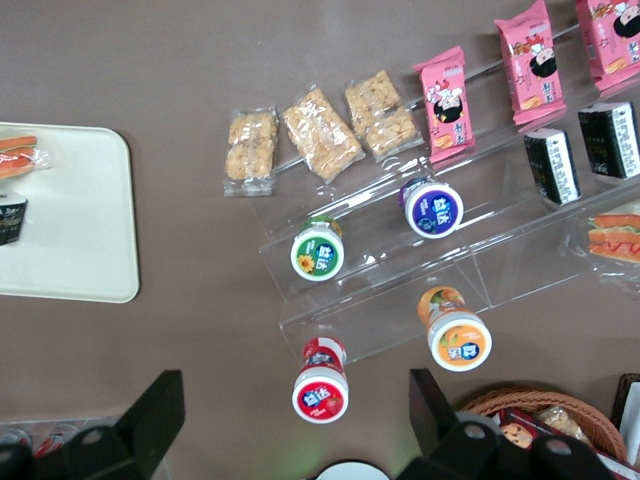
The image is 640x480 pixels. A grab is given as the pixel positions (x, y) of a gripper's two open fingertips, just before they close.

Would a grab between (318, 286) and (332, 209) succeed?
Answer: Yes

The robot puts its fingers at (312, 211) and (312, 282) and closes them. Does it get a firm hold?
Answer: Yes

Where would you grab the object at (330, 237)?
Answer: [[285, 240], [351, 255]]

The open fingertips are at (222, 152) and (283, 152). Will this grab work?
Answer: Yes

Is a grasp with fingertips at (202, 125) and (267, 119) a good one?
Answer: No

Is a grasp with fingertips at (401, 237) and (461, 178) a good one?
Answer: Yes

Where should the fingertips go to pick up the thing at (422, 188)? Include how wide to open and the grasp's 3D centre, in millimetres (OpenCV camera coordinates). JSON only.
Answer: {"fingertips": [[404, 232], [453, 177]], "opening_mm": 76, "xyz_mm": [110, -37, 409]}

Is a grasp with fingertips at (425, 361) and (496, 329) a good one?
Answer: Yes

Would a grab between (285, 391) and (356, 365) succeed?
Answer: Yes

